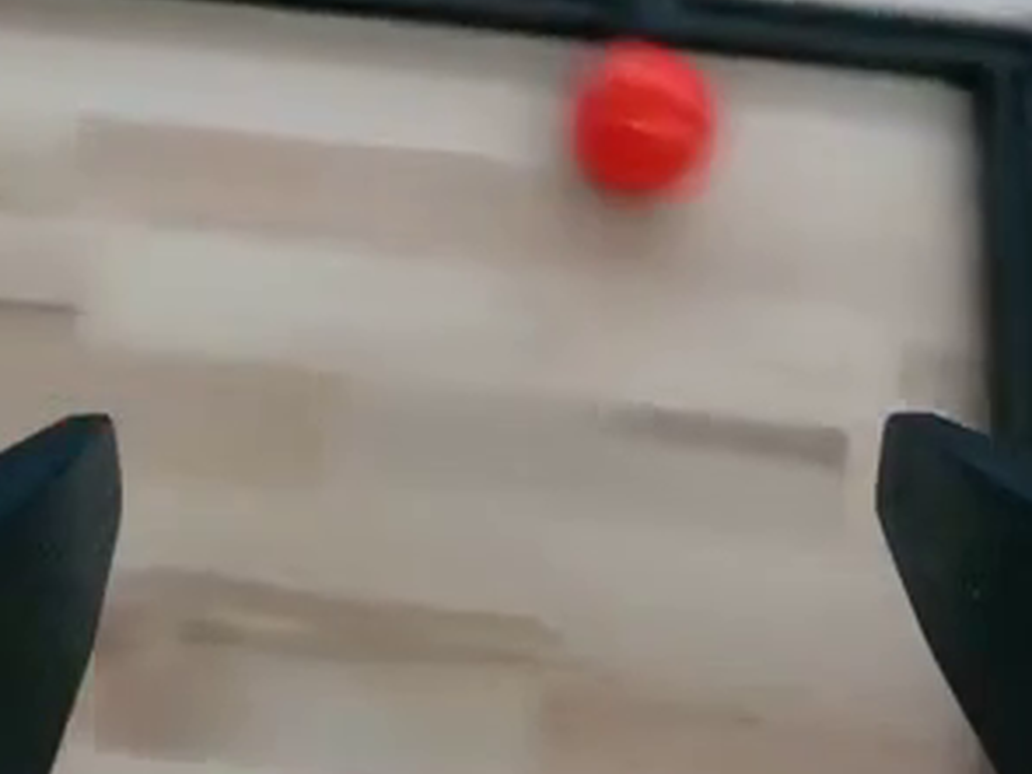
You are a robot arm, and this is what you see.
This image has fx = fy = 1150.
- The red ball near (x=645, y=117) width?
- 4.9 cm
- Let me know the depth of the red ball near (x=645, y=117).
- 39.4 cm
